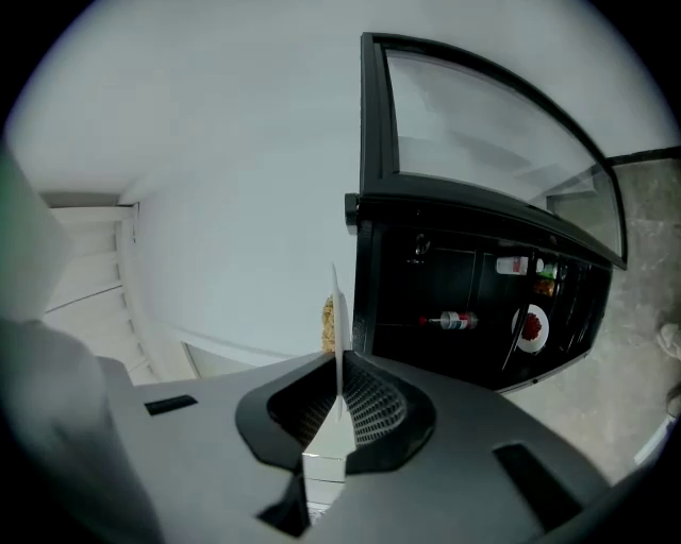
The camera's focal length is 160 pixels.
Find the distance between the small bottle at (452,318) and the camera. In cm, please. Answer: 45.7 centimetres or so.
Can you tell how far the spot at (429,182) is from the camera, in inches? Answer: Approximately 4.8 inches.
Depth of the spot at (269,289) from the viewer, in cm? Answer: Looks like 61.6 centimetres.
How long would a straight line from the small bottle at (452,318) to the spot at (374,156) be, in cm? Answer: They're about 53.6 centimetres apart.
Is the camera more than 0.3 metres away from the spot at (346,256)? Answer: Yes.
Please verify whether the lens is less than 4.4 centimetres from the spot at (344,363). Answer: No.
